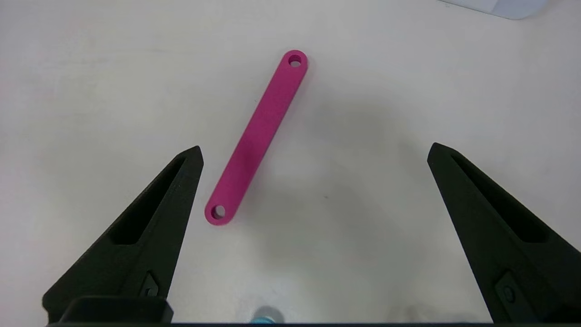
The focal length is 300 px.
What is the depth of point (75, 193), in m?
0.20
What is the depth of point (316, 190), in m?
0.19
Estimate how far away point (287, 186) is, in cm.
19.2
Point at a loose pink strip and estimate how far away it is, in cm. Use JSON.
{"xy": [256, 138], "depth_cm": 19.1}
